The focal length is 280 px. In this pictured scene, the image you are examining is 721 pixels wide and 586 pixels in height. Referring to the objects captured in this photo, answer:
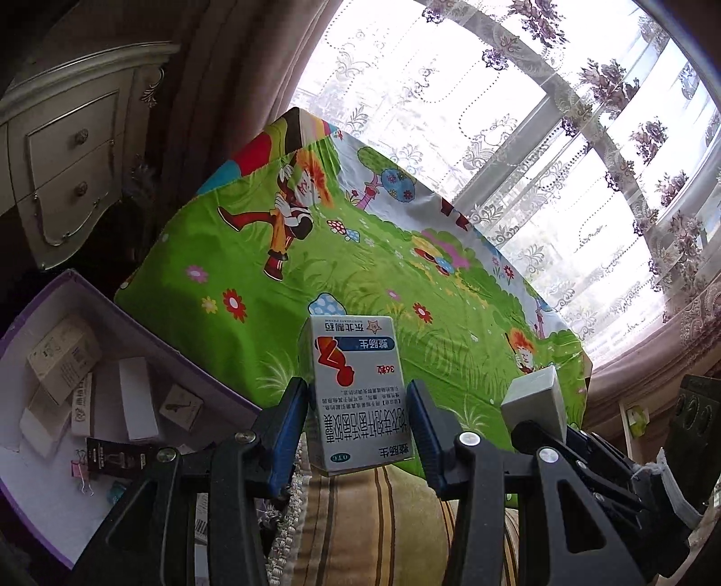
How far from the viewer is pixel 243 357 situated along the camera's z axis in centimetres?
24.3

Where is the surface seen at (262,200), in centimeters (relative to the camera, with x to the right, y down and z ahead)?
(-12.8, -15.2, 34.5)

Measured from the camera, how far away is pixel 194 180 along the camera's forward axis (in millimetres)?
543

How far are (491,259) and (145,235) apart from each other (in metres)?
0.968

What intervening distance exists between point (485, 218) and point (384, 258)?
0.423m

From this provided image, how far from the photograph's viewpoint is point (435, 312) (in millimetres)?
460

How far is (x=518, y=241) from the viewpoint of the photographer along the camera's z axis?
0.701 metres

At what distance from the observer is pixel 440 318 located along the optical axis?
0.455 m

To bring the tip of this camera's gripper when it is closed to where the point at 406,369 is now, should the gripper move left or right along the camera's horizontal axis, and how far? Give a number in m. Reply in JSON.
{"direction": "right", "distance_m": 0.066}

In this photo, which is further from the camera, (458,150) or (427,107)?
(458,150)

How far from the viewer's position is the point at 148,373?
22.6 centimetres

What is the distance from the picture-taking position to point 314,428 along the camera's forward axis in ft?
0.338

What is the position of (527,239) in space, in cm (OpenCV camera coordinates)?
(51.0, -21.3, 68.9)

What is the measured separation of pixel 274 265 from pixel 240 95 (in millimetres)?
388

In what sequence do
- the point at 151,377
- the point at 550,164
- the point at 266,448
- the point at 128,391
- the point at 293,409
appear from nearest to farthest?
the point at 266,448 < the point at 293,409 < the point at 128,391 < the point at 151,377 < the point at 550,164

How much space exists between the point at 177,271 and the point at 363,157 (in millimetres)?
533

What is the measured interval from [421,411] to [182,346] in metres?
0.221

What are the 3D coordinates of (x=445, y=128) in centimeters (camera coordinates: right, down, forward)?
(23.1, -47.1, 57.4)

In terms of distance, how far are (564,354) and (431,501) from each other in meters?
0.627

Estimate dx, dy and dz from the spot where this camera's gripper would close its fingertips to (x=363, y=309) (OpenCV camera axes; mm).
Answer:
(11, -38, 242)

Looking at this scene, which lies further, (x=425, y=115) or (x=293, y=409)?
(x=425, y=115)

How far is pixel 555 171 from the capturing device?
0.533 m

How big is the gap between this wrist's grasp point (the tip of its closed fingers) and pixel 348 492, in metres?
0.118

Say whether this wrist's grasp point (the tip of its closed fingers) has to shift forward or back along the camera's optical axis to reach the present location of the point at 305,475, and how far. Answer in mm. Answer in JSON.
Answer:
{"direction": "forward", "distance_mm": 65}

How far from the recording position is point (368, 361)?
117 mm

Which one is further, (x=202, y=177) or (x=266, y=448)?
(x=202, y=177)

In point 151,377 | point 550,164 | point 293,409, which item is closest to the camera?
point 293,409
